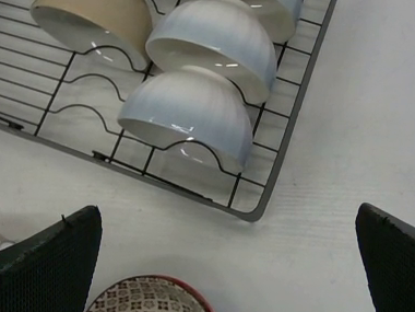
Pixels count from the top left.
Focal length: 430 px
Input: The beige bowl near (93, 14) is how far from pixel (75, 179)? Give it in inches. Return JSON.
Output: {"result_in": 7}
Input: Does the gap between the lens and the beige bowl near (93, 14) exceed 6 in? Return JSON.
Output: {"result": true}
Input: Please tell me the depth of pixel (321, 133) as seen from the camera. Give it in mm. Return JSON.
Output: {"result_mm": 423}
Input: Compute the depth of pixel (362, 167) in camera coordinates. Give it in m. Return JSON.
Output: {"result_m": 0.41}
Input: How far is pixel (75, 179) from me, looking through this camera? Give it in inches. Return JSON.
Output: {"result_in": 18}
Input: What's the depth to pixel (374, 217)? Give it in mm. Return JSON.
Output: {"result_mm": 127}
